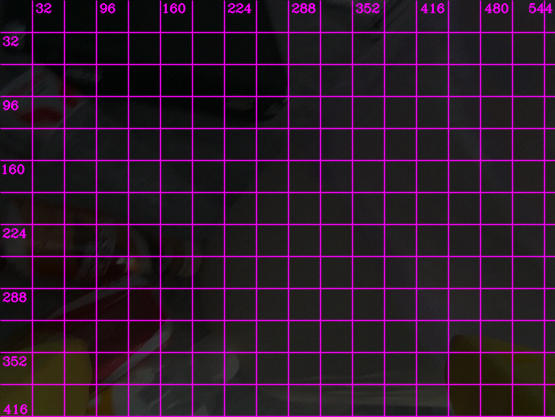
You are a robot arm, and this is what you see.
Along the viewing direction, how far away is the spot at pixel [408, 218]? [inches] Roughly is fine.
7in
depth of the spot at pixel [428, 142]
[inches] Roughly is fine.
7in
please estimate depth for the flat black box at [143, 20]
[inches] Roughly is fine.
16in
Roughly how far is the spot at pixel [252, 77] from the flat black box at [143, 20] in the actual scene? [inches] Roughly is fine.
5in
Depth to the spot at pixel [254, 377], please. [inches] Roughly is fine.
15in
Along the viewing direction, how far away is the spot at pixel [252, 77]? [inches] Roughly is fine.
18in
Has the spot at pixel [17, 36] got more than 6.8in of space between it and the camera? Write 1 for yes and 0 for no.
1
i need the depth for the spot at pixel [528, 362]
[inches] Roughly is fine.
3in
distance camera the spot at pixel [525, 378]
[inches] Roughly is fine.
3in
